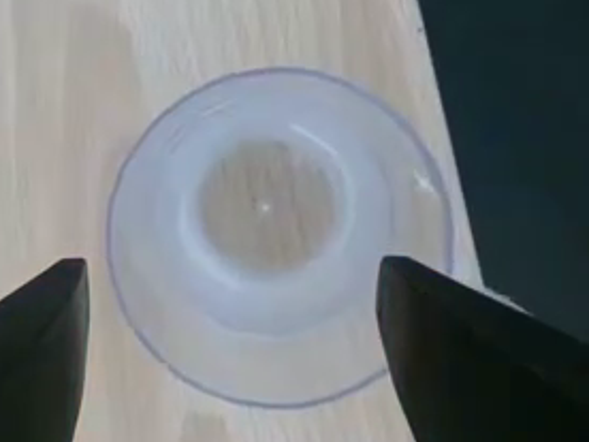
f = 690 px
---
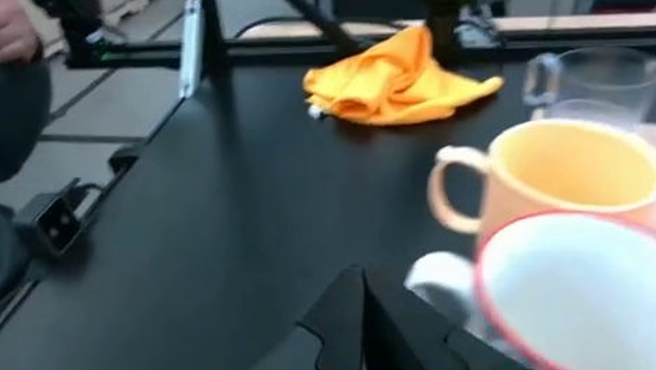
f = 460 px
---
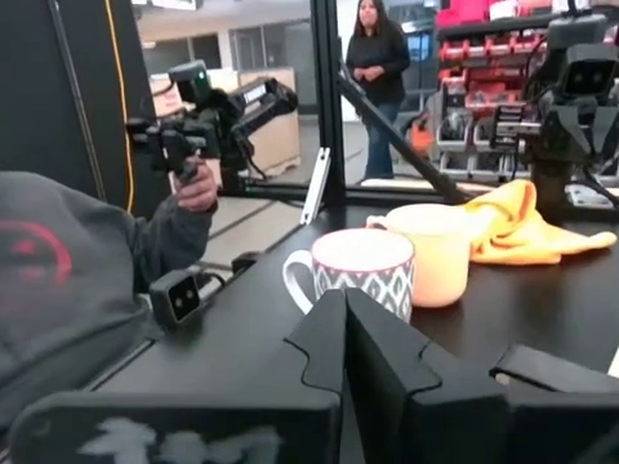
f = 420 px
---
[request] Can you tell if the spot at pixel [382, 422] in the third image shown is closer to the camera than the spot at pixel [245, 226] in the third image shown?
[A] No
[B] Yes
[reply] [B] Yes
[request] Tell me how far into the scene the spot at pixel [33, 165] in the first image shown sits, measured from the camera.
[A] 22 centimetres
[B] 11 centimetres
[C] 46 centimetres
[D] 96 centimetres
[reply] [A] 22 centimetres
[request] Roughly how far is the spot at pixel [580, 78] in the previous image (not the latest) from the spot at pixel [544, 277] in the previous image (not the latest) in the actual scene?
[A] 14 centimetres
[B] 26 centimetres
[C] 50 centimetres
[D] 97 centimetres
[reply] [B] 26 centimetres
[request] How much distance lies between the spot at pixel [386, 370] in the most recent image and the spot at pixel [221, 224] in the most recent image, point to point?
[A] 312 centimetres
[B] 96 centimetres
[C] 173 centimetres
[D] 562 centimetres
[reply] [A] 312 centimetres
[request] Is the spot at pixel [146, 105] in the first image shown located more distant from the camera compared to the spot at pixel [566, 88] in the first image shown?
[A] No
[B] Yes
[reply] [A] No
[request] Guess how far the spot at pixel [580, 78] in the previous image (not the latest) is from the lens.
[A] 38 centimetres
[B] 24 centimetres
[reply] [A] 38 centimetres
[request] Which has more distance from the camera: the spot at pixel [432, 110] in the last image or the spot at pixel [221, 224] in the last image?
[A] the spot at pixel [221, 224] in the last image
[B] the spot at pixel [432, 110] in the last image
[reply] [A] the spot at pixel [221, 224] in the last image
